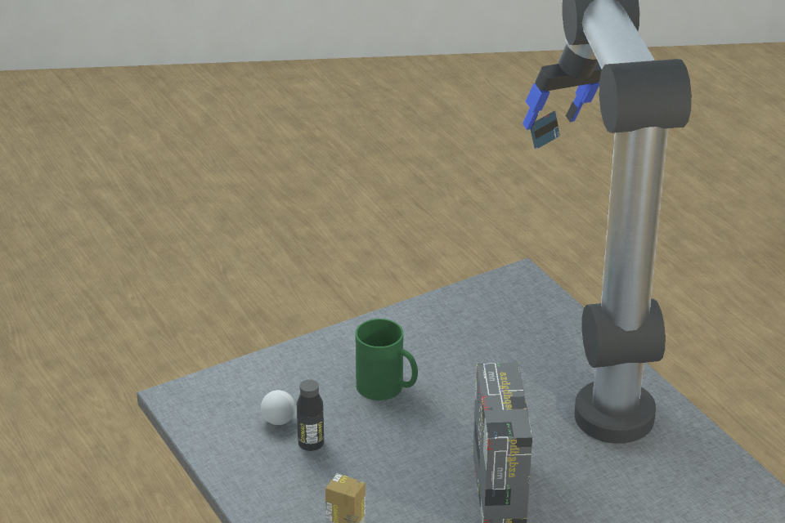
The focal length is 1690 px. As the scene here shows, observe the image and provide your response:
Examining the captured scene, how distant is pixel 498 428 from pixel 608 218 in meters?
0.36

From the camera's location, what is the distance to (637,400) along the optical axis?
272.8cm

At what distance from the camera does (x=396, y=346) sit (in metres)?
2.76

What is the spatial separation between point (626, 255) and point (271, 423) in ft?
2.12

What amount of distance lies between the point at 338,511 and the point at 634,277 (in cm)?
58.6

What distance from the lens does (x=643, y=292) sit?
8.518 ft

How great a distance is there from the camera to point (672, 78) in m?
2.40

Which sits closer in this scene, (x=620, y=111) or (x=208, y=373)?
(x=620, y=111)

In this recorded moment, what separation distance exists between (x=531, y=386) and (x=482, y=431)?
32.5 centimetres

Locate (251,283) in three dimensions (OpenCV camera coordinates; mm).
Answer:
(-354, 57, 4236)

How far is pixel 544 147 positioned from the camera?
478.1cm

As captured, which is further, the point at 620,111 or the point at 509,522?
the point at 509,522

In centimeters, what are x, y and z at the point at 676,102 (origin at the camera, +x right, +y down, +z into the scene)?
(40.5, -22.7, 240.2)

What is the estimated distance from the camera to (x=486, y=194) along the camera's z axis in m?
4.58

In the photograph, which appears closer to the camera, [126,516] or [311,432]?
[311,432]

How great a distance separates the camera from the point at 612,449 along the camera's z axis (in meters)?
2.72

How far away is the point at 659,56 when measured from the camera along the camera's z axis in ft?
17.15
